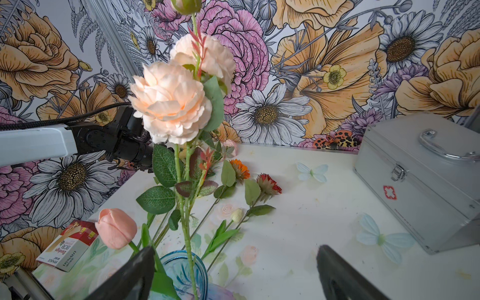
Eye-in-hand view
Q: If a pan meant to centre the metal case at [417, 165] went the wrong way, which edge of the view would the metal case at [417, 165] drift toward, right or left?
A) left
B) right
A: B)
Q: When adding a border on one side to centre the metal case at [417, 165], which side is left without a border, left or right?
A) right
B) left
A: B)
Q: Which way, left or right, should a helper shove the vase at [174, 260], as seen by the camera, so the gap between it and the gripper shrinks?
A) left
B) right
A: B)
